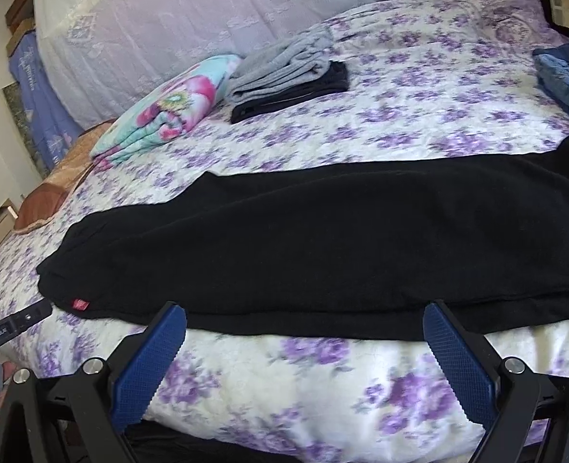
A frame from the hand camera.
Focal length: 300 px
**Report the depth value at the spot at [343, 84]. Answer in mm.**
556

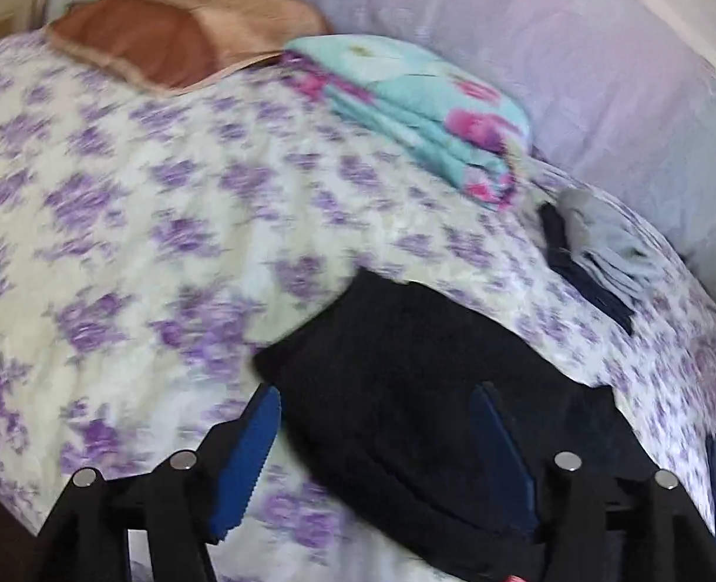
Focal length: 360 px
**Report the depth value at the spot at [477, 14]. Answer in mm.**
638

